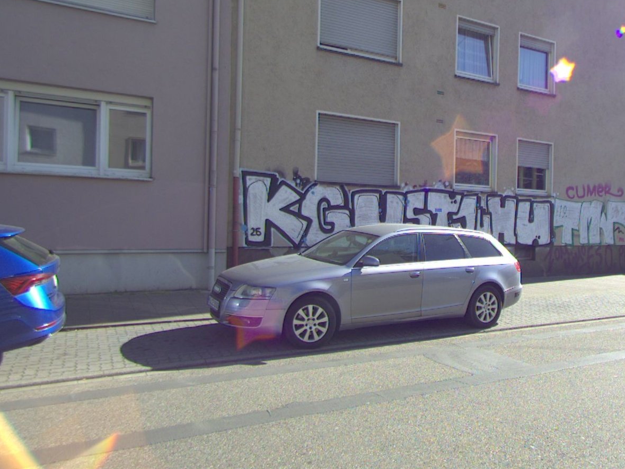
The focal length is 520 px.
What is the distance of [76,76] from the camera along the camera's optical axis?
31.1 ft

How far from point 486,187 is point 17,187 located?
10131 millimetres

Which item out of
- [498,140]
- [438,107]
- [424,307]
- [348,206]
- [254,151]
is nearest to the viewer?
[424,307]

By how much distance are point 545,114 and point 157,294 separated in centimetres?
1092

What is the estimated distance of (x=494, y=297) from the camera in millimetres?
7704

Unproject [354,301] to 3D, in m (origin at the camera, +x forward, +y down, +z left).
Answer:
(6.62, 0.81, -0.54)

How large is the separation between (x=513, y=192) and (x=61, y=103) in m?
10.4

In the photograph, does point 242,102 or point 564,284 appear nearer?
point 242,102

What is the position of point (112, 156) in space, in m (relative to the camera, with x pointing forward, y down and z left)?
(9.98, -1.35, 3.55)

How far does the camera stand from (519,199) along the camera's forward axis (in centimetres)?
1355

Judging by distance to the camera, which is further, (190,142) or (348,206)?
(348,206)

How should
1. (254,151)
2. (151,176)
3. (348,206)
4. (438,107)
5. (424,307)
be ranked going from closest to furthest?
(424,307), (151,176), (254,151), (348,206), (438,107)

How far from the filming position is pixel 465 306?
7582mm

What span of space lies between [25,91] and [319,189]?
542cm

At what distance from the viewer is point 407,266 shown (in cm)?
700

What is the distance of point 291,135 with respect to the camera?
1100 centimetres

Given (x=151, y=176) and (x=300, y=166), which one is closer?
(x=151, y=176)

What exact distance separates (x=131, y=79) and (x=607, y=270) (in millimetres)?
13424

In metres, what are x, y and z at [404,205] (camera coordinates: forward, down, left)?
(12.13, -0.66, -2.17)

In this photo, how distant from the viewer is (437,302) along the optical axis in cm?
724

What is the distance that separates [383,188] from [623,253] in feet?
29.7

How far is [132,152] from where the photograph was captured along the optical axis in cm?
1010

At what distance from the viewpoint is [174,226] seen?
10159 mm
